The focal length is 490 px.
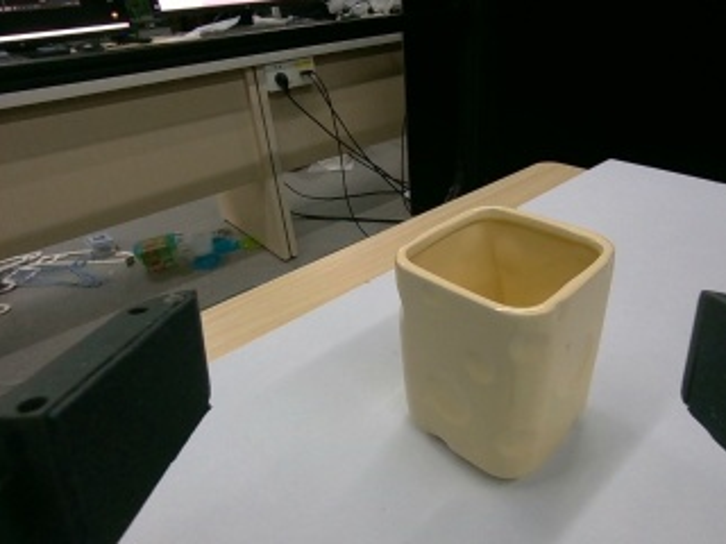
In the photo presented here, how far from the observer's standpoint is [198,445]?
27.9 cm

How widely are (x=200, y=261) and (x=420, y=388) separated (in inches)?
66.16

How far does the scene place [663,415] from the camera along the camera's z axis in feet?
0.847

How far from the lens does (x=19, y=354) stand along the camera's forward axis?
1452 millimetres

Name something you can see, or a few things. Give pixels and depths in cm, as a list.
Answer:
- cup (502,334): 18.7 cm

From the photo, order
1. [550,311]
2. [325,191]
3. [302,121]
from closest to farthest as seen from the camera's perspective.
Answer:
[550,311]
[302,121]
[325,191]

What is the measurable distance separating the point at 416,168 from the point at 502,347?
4.473ft

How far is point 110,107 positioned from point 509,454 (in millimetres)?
1386

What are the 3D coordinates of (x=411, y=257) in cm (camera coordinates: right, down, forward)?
(2.3, -0.7, 23.0)

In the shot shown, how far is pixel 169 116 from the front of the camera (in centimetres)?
139.0

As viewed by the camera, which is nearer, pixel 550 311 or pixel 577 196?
pixel 550 311

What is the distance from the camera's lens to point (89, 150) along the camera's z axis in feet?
4.293

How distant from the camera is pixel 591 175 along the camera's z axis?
56.4 centimetres

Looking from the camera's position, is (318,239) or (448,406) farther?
(318,239)

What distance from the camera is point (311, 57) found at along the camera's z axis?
1.498 meters

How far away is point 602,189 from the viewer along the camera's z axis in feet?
1.732

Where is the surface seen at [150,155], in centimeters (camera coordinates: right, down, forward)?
(-58.3, -32.4, 140.6)

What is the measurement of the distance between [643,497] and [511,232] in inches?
5.62
